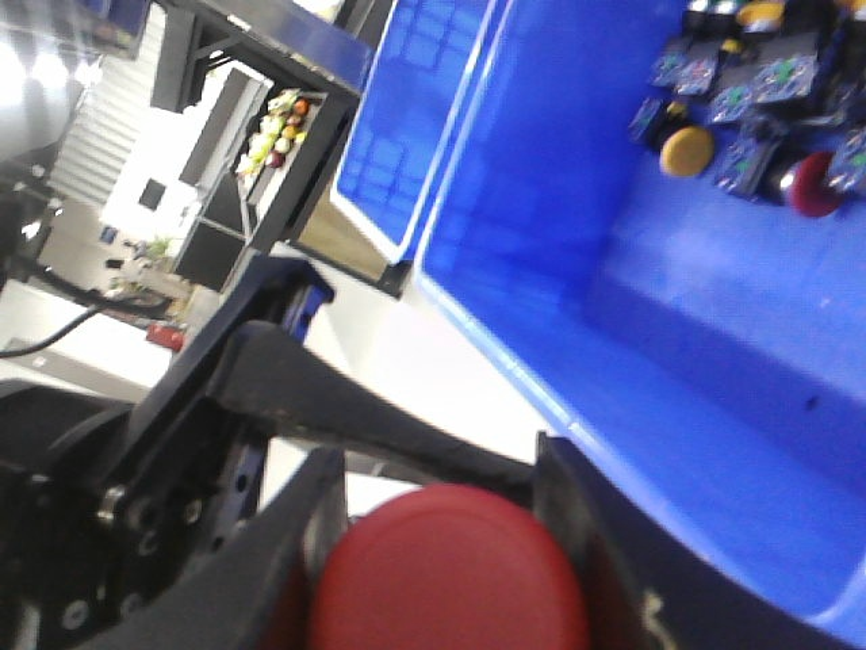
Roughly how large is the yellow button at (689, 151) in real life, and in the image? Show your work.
Actual size ~ 3.8 cm
Edges: (661, 151), (713, 151)
Size in pixels = 713 - 661 = 52 px
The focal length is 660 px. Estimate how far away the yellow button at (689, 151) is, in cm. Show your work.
Depth = focal length * actual size / size in pixels = 660 * 3.8 / 52 = 48.2 cm
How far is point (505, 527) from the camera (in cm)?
9.1
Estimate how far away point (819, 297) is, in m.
0.394
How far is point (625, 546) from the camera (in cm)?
7.9
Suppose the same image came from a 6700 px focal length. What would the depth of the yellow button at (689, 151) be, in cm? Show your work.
Depth = focal length * actual size / size in pixels = 6700 * 3.8 / 52 = 489.6 cm
